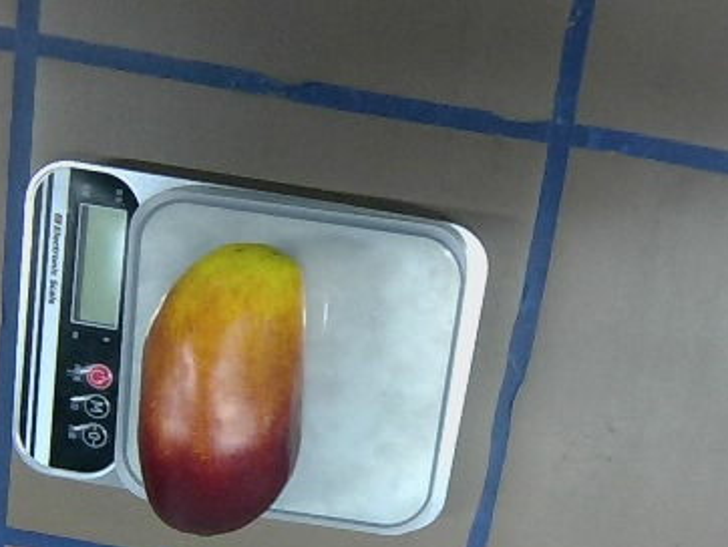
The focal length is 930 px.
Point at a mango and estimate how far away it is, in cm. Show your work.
Location: (220, 407)
Edges: (213, 534), (228, 245)
Size in pixels = sqrt((228 - 213)^2 + (534 - 245)^2) = 289 px
Physical size: about 12.0 cm
Depth = focal length * physical size / size in pixels = 930 * 12.0 / 289 = 38.6 cm
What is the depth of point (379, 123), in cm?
42.4
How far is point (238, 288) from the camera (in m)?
0.362
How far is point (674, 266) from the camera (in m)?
0.435
